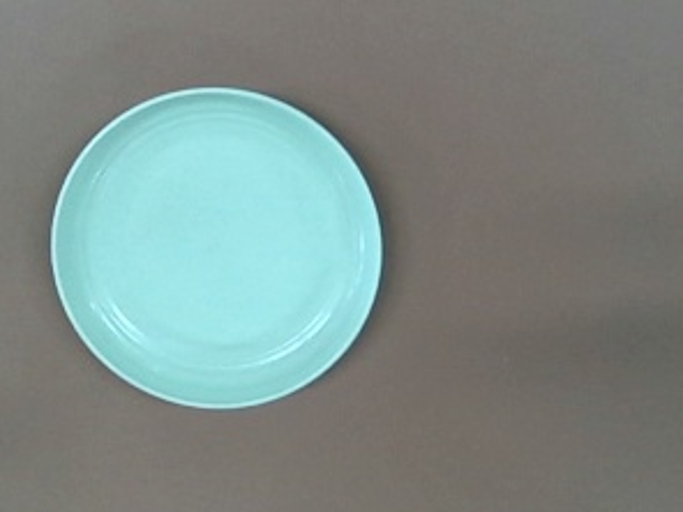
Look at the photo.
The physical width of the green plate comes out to 19.9 centimetres.
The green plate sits 55.7 centimetres from the camera.
